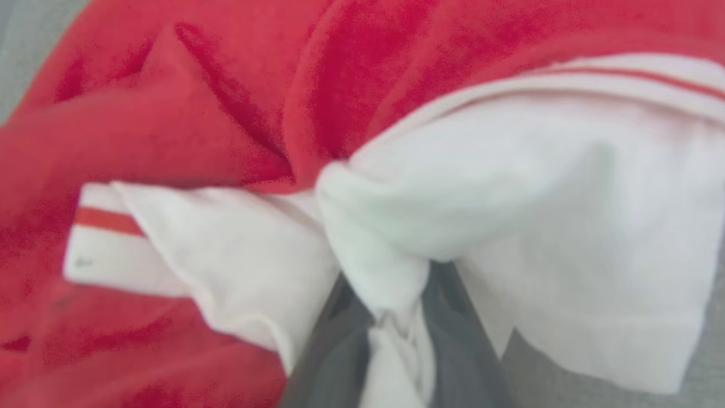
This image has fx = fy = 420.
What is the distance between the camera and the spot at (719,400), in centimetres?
10.9 centimetres.

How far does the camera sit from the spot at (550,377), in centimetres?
11.9 centimetres.

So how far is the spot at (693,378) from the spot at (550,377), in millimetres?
44 millimetres.

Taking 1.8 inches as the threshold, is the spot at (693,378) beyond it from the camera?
Yes.

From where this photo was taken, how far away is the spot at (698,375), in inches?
4.4 inches.

